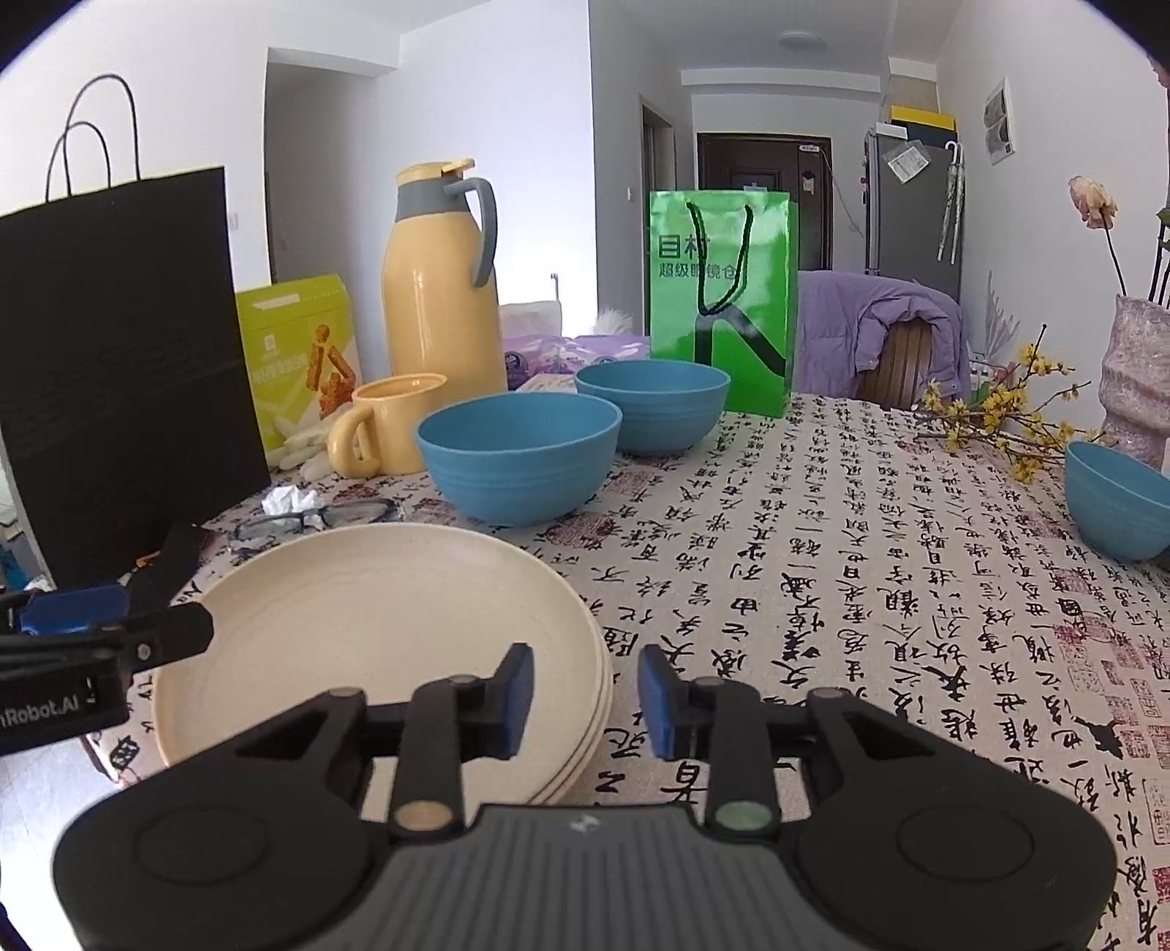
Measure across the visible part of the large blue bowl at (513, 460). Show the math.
Actual size ~ 12.6 cm
Opposite edges: (427, 464), (614, 454)
Apparent size = sqrt((614 - 427)**2 + (464 - 454)**2) = 187 px
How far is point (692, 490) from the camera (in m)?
0.436
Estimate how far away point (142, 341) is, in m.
0.319
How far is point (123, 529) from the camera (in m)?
0.334
